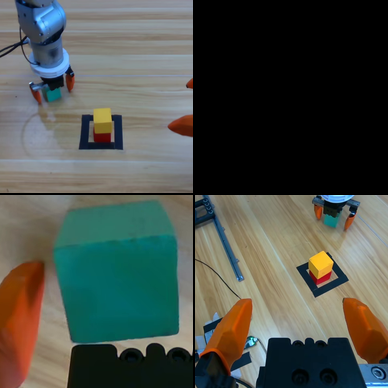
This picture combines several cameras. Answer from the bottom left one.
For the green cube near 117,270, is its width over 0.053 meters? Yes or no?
no

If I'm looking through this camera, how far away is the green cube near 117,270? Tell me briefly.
About 0.104 meters from the camera.

